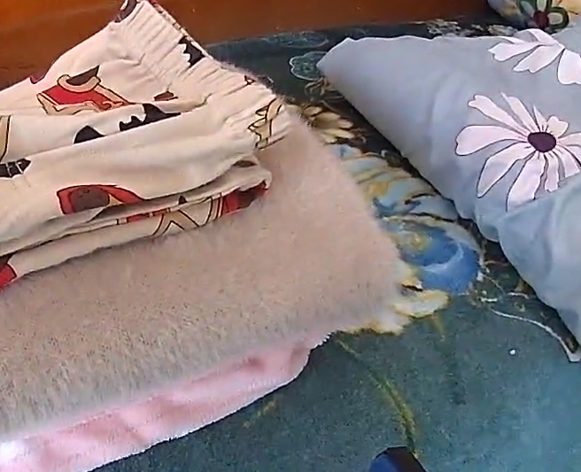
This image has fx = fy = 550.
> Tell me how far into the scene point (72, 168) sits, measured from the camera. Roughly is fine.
18 centimeters
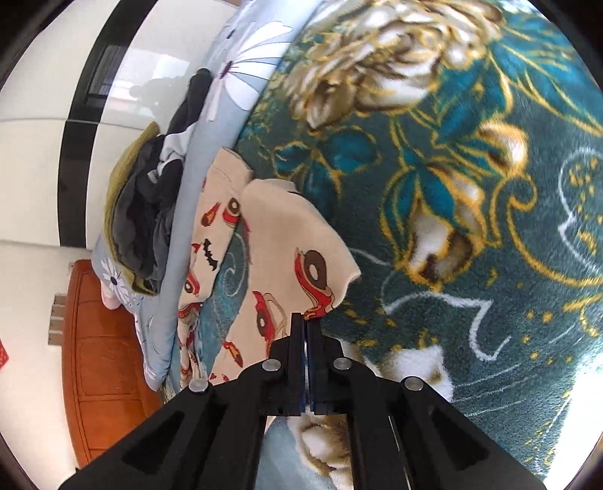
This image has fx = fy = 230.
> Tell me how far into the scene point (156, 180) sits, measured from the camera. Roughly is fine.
40 centimeters
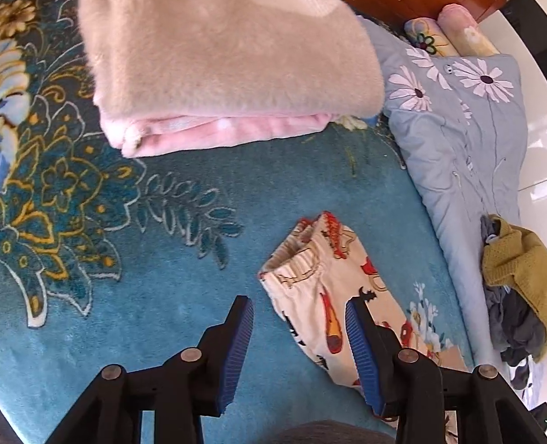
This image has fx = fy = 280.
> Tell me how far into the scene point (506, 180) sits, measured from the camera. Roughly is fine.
75 centimeters
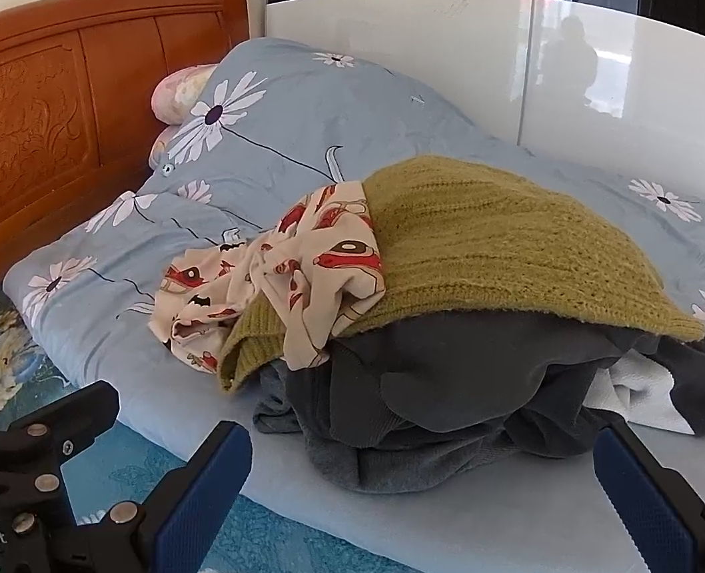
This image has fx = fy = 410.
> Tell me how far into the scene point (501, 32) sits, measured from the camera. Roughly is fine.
112 centimeters
